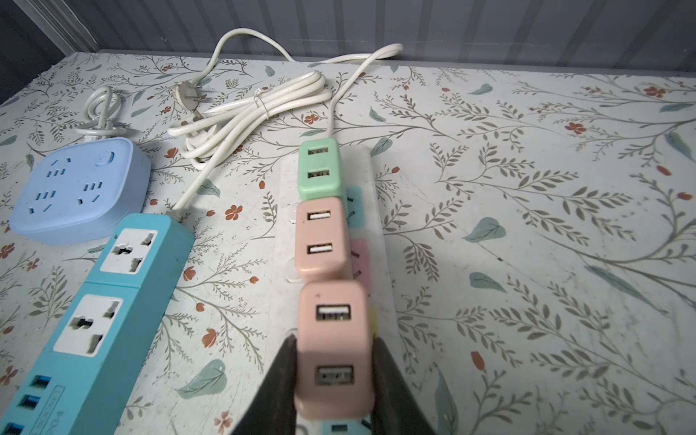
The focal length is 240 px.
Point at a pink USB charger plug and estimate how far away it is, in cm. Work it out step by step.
Position in the image: (331, 313)
Endpoints: (297, 350), (371, 348)
Apparent size = √((371 − 297)² + (350 − 348)²) = 74 px
Real size ≈ 2.6 cm
Depth = focal length × real size ÷ apparent size = 240 × 2.6 ÷ 74 = 8.4 cm
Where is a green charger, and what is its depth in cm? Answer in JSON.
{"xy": [319, 169], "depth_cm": 14.2}
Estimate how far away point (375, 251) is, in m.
0.162
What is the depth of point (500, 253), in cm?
18.0
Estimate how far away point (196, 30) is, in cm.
41.6
